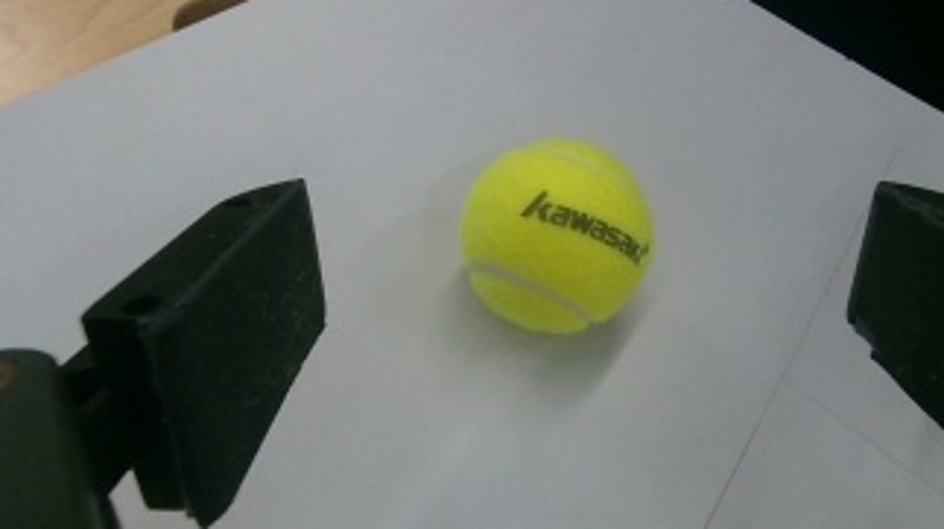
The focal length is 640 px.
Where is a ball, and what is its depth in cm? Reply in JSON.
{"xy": [556, 235], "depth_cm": 19.2}
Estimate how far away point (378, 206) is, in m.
0.255
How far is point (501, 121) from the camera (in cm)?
30.0
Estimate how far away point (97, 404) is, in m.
0.064
